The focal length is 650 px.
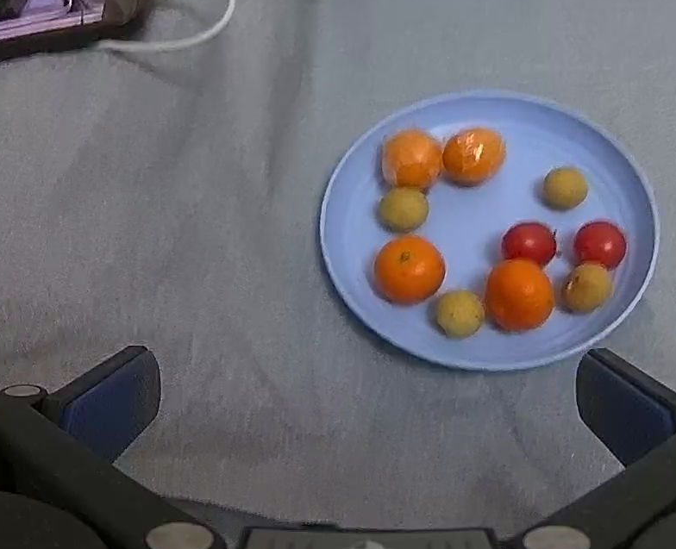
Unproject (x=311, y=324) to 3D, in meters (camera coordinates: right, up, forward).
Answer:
(-0.014, -0.027, 0.347)

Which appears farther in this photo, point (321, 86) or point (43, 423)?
point (321, 86)

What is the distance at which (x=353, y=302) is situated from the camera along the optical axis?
34.1 centimetres

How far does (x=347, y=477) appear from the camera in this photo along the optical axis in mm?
309

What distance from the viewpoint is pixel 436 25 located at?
0.495 m

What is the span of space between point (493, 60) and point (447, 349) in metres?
0.248

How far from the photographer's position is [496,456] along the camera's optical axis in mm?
314

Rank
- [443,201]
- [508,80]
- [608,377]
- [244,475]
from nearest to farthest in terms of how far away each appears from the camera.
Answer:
[608,377], [244,475], [443,201], [508,80]

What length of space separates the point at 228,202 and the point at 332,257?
65 millimetres

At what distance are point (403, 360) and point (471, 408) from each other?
4.4 cm

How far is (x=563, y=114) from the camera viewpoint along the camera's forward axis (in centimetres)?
39.1

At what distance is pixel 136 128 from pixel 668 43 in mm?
412

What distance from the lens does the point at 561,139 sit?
392mm

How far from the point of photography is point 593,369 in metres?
0.131

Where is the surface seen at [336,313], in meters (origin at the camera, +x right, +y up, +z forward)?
(-0.001, -0.021, 0.353)

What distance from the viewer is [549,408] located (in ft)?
1.051

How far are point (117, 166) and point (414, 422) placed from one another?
0.194 m

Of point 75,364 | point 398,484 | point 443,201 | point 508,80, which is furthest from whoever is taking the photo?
point 508,80

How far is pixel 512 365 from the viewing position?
12.47 inches

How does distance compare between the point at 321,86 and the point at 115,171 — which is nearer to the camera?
the point at 115,171

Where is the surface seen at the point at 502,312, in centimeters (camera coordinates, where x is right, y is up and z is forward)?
(8.6, -2.1, 32.9)

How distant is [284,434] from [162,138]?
0.156 meters

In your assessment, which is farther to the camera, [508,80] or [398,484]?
[508,80]
